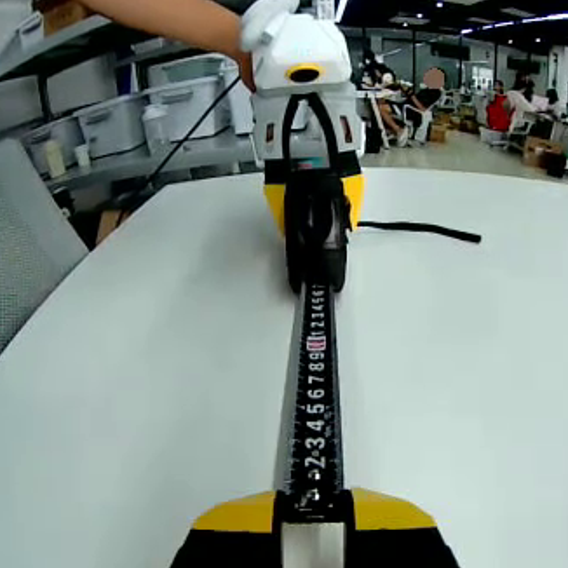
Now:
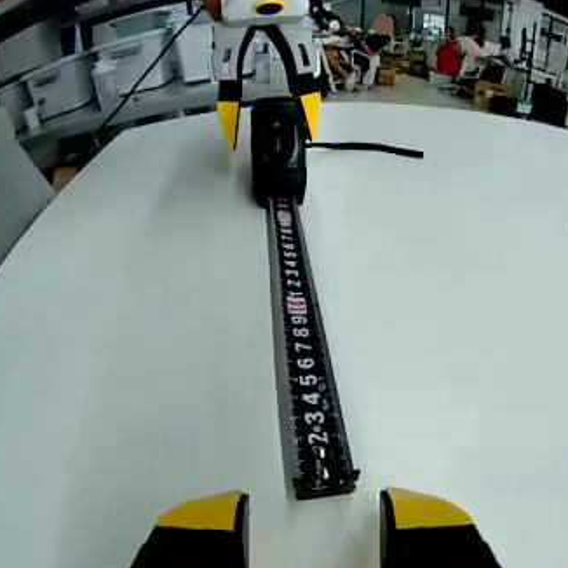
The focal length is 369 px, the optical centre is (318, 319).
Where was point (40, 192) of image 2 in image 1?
[73, 248]
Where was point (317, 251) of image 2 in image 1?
[350, 362]
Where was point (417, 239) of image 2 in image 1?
[462, 349]
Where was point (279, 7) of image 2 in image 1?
[316, 74]
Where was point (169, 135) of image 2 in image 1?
[209, 197]
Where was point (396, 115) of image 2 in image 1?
[445, 187]
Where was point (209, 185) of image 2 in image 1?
[243, 265]
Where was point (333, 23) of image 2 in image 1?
[386, 76]
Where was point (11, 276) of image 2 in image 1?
[31, 340]
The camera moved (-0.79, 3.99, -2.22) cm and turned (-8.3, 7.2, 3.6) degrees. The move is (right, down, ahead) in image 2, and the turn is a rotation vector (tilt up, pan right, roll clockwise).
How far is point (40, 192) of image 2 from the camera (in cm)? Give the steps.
Match in image 1: (73, 248)
Lens distortion: too large to triangulate
Depth ~ 34.7 cm
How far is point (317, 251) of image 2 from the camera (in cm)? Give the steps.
Match in image 1: (350, 362)
Lens distortion: small
Corrected for the turn = (350, 362) rotated by (8.3, -7.2, -3.6) degrees = (304, 308)
Disparity in y = 308 - 251 = 57 px
Pixels from centre = 308 - 319 = -11 px
Depth = (focal length * move down - pixels from centre * move ahead) / disparity = (369 * 3.99 - (-11) * (-2.22)) / 57 = (1472.31 - 24.42) / 57 = 1447.89 / 57 = 25.4 cm
